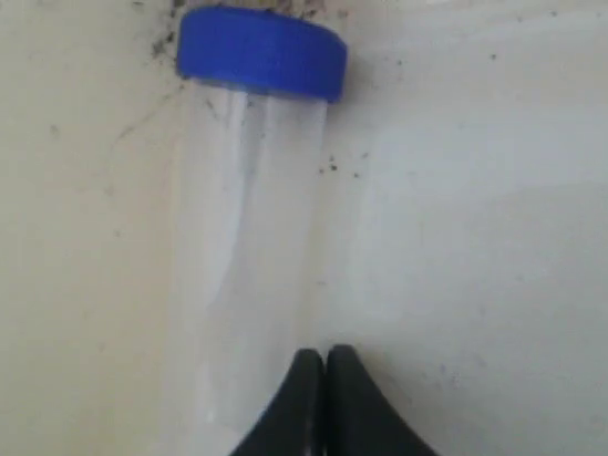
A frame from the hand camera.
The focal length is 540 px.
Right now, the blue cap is 72 millimetres from the gripper tips.
